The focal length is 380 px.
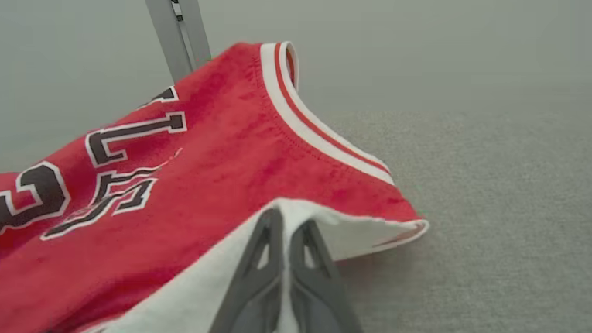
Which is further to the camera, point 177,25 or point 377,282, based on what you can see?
point 177,25

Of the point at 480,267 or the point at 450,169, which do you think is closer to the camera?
the point at 480,267

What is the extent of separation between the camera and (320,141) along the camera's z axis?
218 millimetres

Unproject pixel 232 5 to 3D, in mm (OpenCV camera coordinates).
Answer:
(-101, -253, 606)

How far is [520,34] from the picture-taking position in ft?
2.075

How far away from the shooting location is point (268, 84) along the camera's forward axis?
0.805ft

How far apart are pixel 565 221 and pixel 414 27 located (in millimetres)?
482

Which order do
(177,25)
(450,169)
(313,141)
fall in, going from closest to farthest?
(313,141), (450,169), (177,25)

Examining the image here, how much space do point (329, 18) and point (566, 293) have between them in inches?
20.98

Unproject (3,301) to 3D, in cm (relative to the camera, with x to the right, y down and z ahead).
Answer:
(-14.7, 6.8, 17.6)

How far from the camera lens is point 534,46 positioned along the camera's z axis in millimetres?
643

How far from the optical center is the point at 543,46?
643 millimetres

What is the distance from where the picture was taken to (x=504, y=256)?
0.200 meters

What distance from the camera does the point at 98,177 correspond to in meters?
0.226

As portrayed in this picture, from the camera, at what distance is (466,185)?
0.822 ft

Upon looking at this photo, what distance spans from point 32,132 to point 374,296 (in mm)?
783

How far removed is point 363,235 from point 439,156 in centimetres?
15.4

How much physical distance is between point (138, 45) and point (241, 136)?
1.662 ft

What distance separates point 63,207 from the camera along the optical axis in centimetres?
22.0

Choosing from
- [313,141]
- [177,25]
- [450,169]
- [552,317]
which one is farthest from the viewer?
[177,25]

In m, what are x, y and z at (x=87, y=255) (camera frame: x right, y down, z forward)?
(-0.108, 0.046, 0.188)

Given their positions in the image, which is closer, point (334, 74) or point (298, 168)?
point (298, 168)

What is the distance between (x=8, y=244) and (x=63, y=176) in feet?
0.168
